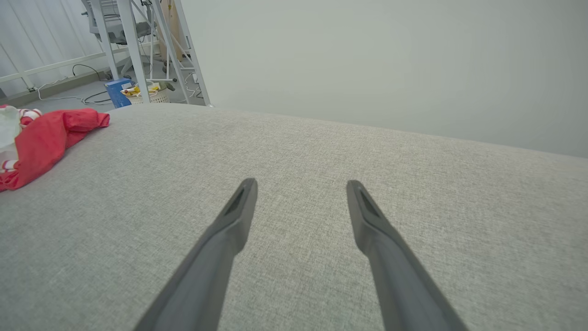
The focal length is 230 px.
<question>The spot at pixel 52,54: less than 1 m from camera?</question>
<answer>No.</answer>
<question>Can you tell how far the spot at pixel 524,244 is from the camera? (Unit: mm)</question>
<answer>146 mm.</answer>
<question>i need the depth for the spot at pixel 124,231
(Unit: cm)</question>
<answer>18 cm.</answer>
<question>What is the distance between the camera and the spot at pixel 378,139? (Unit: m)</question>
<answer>0.29 m.</answer>
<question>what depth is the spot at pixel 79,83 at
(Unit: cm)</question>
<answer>232 cm.</answer>
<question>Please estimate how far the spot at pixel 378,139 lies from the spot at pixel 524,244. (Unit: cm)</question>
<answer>17 cm.</answer>
